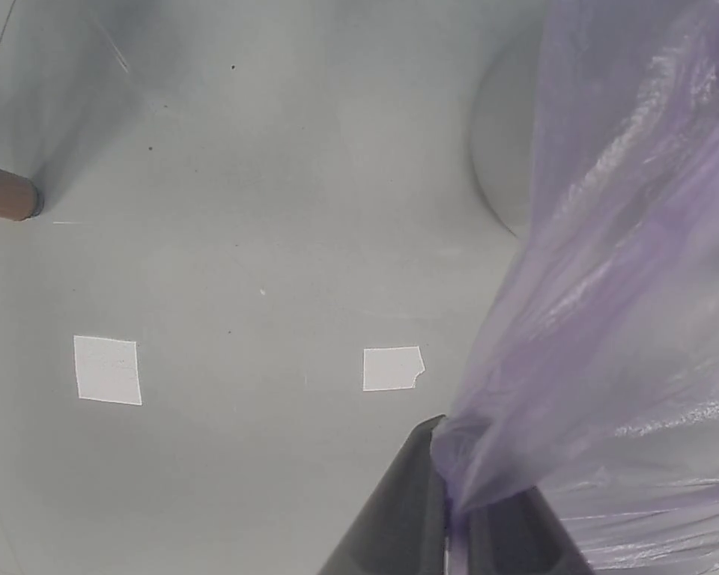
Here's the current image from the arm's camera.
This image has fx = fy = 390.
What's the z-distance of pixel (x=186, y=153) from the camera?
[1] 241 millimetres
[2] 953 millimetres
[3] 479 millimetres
1
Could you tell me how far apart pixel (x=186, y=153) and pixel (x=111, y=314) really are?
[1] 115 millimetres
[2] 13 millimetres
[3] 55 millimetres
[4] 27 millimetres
1
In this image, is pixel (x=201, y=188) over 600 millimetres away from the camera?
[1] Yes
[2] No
2
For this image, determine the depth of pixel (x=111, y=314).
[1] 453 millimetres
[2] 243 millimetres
2
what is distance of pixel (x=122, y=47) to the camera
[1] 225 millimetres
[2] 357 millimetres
1
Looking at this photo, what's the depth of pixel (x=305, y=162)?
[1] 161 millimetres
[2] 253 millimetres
2
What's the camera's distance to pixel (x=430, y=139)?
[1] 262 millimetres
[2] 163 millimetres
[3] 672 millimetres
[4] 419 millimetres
1
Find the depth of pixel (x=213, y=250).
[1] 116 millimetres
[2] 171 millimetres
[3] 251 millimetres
3
